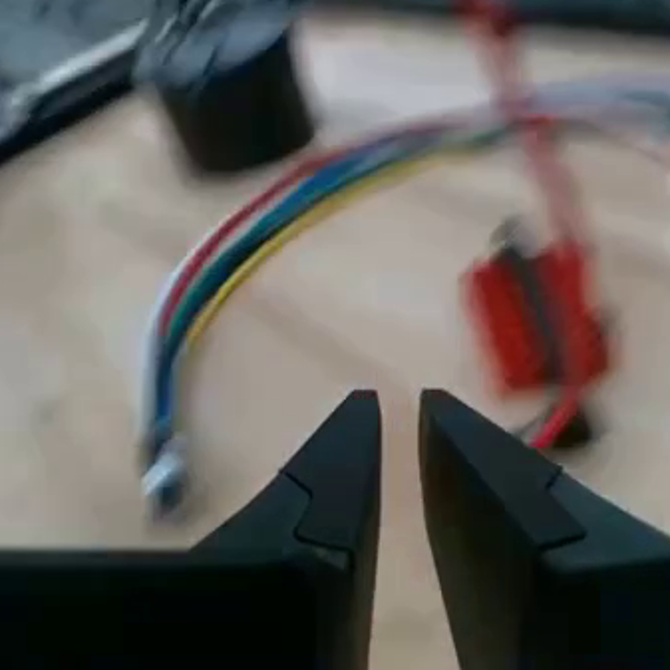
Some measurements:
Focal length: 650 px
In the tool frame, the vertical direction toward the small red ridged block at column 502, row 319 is down.
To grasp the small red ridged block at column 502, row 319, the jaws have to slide right.
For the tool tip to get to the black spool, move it 8.3 cm left, 5.1 cm up and 31.2 cm forward.
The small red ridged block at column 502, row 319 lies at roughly 26.0 cm from the camera.
